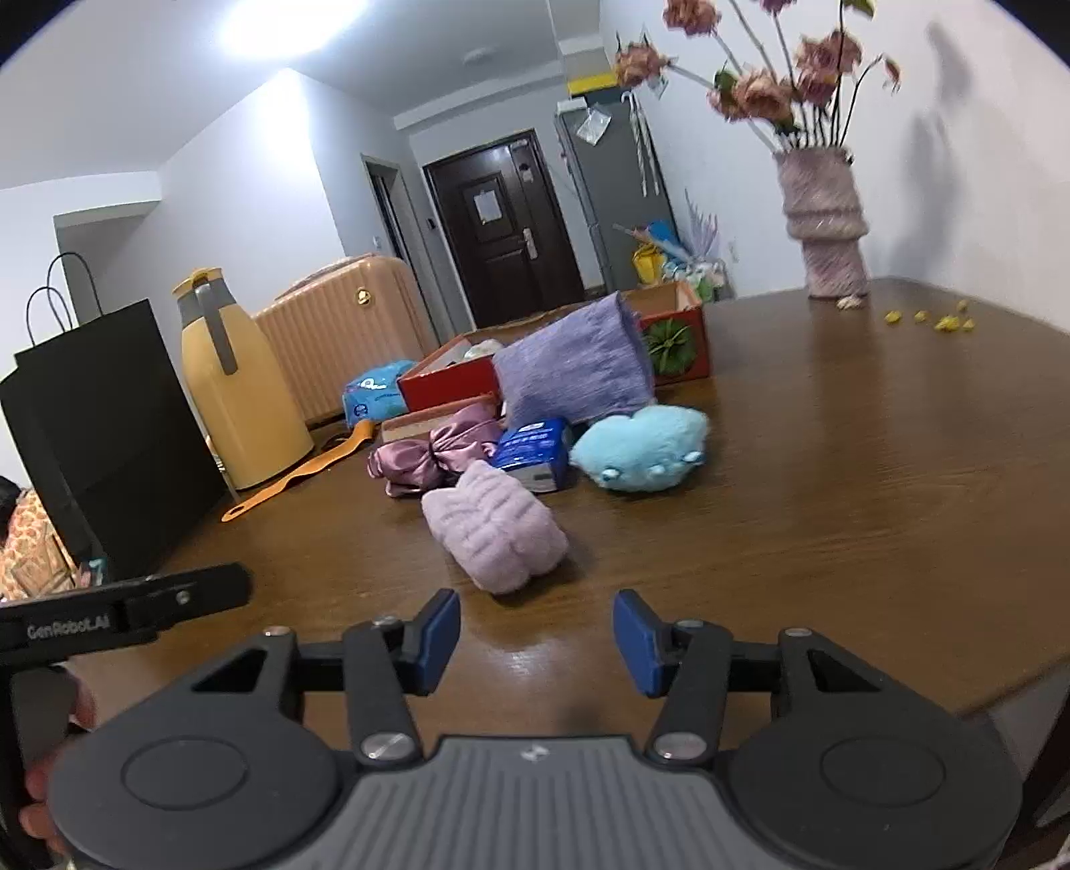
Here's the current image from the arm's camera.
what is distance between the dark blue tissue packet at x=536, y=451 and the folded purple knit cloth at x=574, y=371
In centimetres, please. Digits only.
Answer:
6.9
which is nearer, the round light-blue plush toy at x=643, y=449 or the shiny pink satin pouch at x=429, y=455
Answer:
round light-blue plush toy
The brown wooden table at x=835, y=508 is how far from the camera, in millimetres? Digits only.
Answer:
233
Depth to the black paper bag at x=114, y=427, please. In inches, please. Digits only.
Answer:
18.1
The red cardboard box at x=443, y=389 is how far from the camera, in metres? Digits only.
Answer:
0.511
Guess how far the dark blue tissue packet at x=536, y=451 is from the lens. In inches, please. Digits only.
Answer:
13.9
